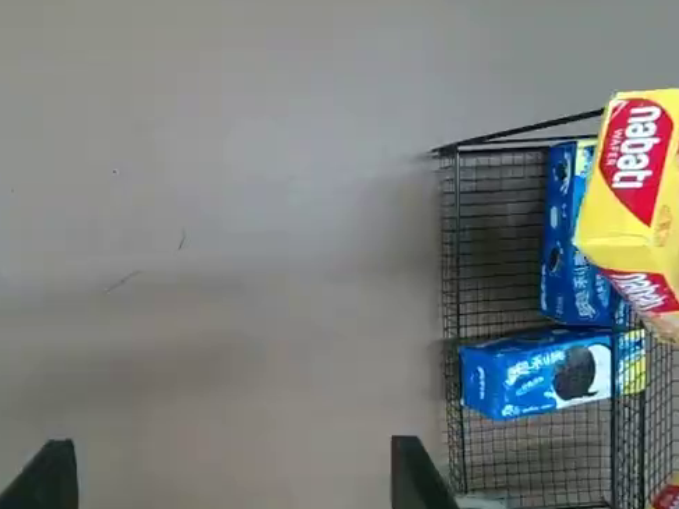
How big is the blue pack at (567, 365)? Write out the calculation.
Physical span ≈ 17.6 cm
Edge pixels: (462, 385), (643, 352)
Apparent span = √((643 − 462)² + (385 − 352)²) = 184 px
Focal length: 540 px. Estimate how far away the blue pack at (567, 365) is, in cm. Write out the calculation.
Distance from the camera = focal length × physical span / apparent span = 540 × 17.6 / 184 = 51.7 cm
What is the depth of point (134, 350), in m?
0.564
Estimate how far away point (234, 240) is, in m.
0.557
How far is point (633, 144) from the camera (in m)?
0.283
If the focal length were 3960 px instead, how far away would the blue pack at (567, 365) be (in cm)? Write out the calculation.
Distance from the camera = focal length × physical span / apparent span = 3960 × 17.6 / 184 = 378.8 cm
